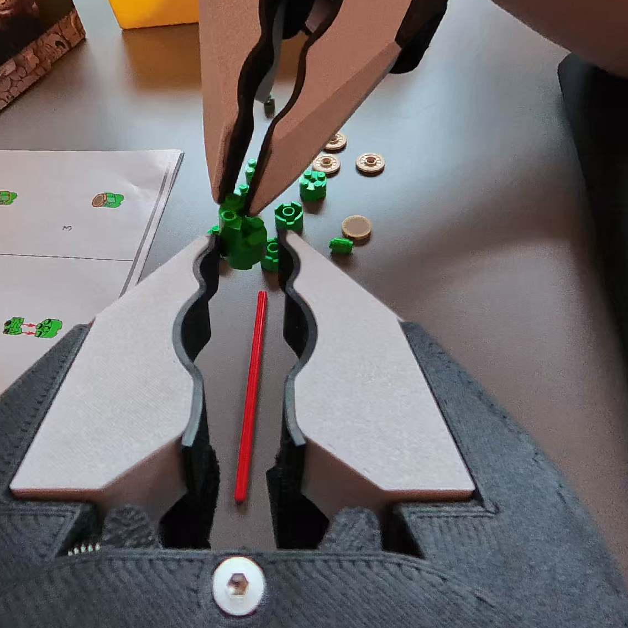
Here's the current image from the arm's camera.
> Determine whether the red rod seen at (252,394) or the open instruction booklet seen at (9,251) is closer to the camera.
the red rod
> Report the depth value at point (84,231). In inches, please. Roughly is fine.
10 in
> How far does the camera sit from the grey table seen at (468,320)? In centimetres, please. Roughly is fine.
22 cm
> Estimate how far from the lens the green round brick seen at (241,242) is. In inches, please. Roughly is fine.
5 in
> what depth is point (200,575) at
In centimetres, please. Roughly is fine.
5 cm
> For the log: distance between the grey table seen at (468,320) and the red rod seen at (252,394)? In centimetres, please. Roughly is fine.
10 cm
